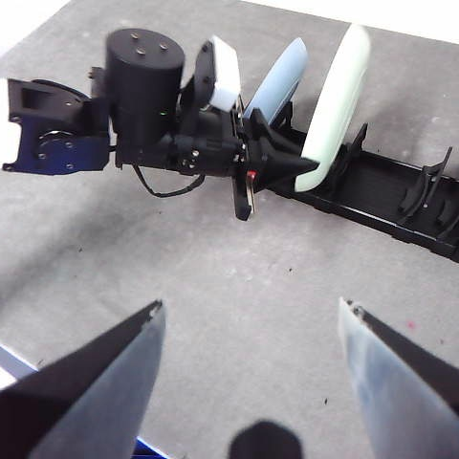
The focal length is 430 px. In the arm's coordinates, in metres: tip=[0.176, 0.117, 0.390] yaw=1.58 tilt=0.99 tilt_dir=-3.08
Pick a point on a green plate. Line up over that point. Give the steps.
Green plate: pixel (338, 97)
Going straight down, the gripper lands: below the image
Error right in the image: about 0.065 m
Error up in the image: about 0.297 m
Image right, in the arm's axes = (cos(yaw), sin(yaw)) = (cos(1.58), sin(1.58)) = (-0.009, 1.000)
Image up, in the arm's axes = (-sin(yaw), cos(yaw)) = (-1.000, -0.009)
Move = error right * image right + error up * image up = 0.065 * (-0.009, 1.000) + 0.297 * (-1.000, -0.009) = (-0.298, 0.062) m
New position = tip + move = (0.176, 0.117) + (-0.298, 0.062) = (-0.122, 0.179) m
Distance to move = sqrt((-0.298)^2 + 0.062^2) = 0.304 m
Lined up before moving (within 0.02 m)? 0.304 >= 0.02, so no
